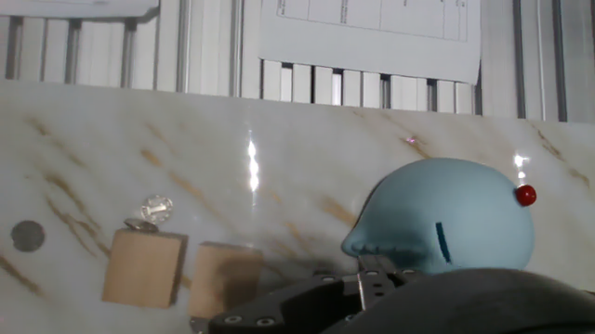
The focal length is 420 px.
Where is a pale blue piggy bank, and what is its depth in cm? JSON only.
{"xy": [444, 221], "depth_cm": 27.7}
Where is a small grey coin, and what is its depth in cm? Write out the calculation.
Pixel: (28, 235)
Edges: (28, 221), (28, 251)
Span in the image = 251 − 221 = 30 px
Actual span ≈ 2.4 cm
Depth = focal length × actual span ÷ span in the image = 420 × 2.4 ÷ 30 = 33.6 cm
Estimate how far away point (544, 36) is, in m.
0.421
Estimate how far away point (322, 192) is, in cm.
37.2
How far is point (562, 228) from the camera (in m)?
0.399
